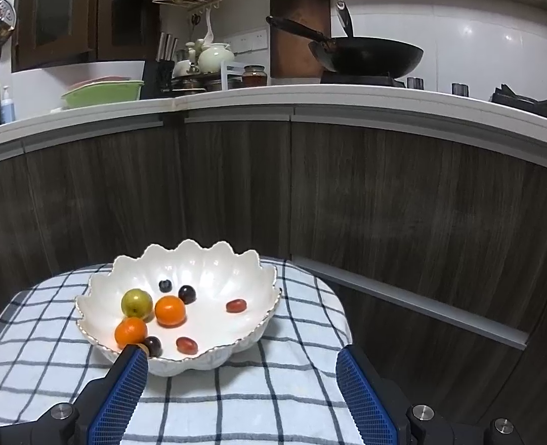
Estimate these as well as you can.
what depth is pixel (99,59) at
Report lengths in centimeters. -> Around 109.1 centimeters.
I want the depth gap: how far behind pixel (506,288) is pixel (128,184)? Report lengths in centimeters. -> Around 31.0 centimeters.
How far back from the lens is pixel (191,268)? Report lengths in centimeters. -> Around 51.2 centimeters.
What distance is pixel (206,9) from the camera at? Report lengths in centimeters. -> Around 119.7 centimeters.
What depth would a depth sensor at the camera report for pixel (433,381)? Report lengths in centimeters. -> Around 58.5 centimeters.
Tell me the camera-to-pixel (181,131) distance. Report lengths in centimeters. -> Around 85.2 centimeters.
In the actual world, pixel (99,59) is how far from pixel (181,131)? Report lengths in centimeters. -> Around 72.2 centimeters.
